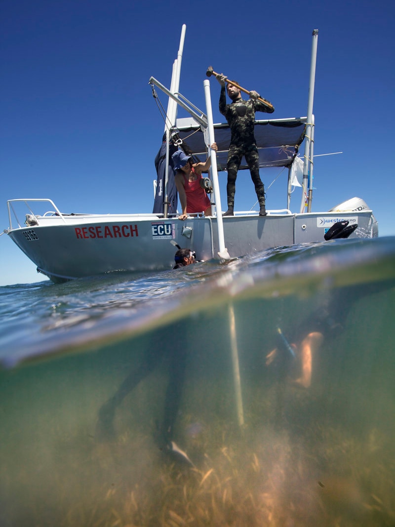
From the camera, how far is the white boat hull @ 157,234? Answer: 401.4 cm from the camera.
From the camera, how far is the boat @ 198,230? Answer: 404.2 cm from the camera.
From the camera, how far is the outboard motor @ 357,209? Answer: 407.4 cm from the camera.
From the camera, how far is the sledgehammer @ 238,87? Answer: 392.5 cm from the camera.
